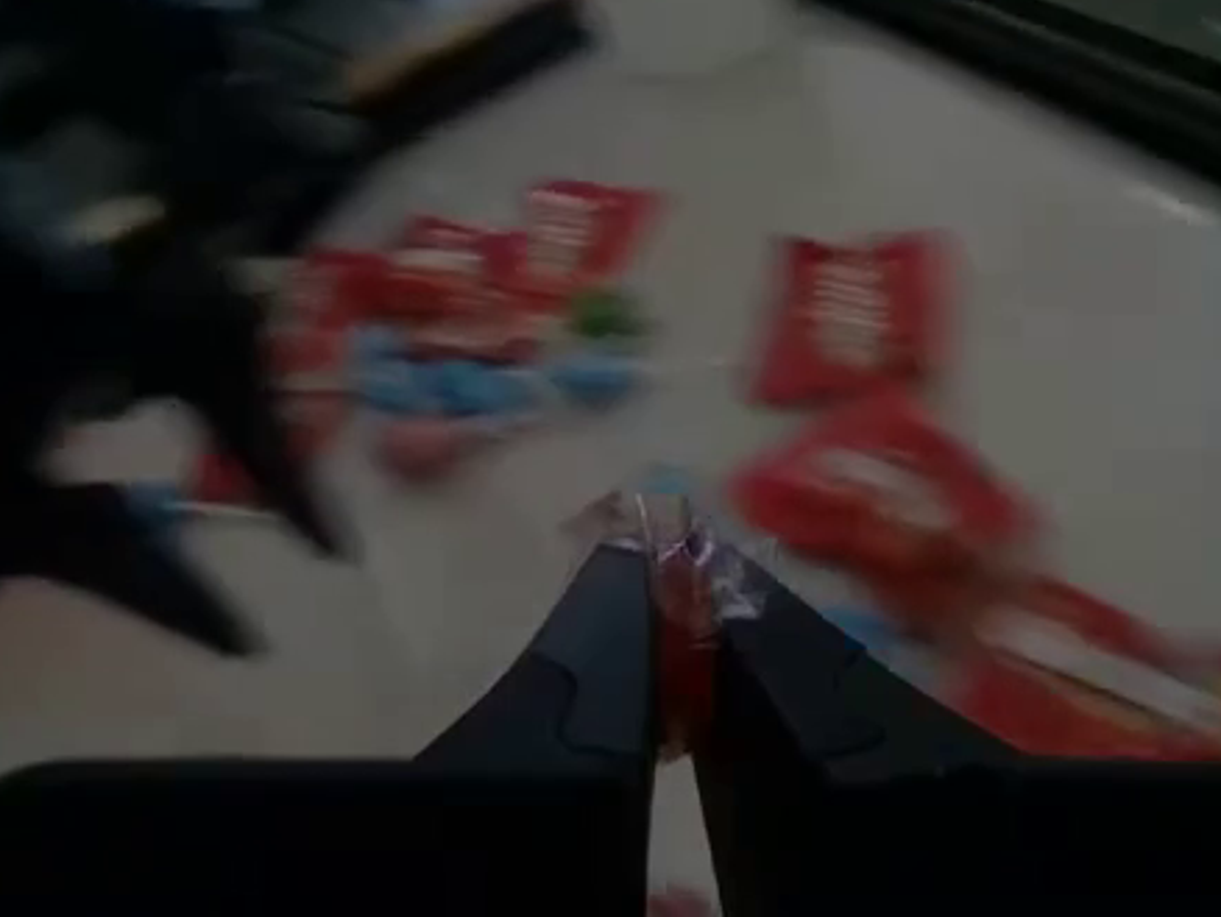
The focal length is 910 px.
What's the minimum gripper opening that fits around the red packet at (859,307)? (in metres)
0.064
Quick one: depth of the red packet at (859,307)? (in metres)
0.349
